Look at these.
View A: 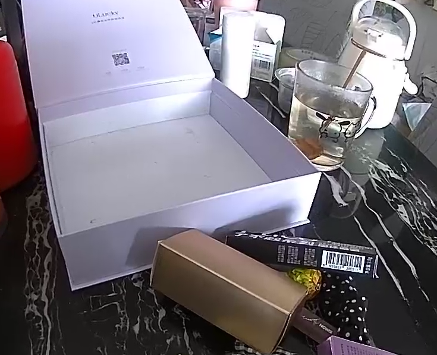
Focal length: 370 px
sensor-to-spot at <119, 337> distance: 23.0 centimeters
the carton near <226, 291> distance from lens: 21.7 centimeters
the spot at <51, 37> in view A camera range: 41.6 centimeters
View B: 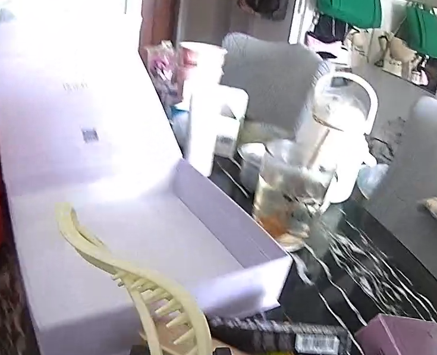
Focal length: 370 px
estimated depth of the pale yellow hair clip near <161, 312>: 11.8 centimeters
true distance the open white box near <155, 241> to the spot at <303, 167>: 19.7 centimeters
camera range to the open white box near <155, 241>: 39.1 centimeters
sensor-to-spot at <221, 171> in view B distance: 58.9 centimeters
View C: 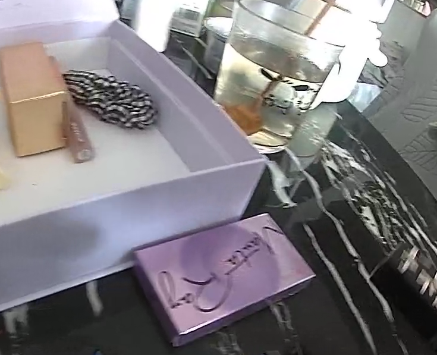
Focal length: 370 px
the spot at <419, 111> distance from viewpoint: 53.4 centimeters
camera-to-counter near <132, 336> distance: 15.8 centimeters
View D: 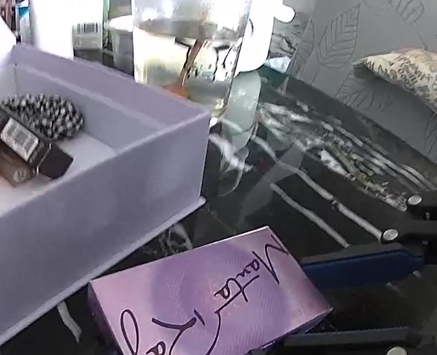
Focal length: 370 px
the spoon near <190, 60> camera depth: 23.8 centimeters
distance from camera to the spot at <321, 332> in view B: 25.5 centimeters
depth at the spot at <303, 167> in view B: 43.8 centimeters
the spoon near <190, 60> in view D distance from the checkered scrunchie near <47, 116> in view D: 10.2 centimeters
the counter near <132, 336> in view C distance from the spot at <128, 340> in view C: 0.3 centimeters
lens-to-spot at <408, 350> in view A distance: 23.8 centimeters
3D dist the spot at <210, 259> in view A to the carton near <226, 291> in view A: 2.6 centimeters
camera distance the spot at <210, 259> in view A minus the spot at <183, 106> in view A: -23.2 centimeters
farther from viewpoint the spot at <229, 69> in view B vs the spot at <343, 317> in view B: the spot at <229, 69> in view B
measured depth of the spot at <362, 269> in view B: 41.6 centimeters
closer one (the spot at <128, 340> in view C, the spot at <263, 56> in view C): the spot at <128, 340> in view C
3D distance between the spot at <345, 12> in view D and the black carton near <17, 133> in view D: 55.1 centimeters
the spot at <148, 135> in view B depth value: 46.6 centimeters
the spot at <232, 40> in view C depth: 25.5 centimeters
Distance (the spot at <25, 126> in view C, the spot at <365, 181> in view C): 28.3 centimeters
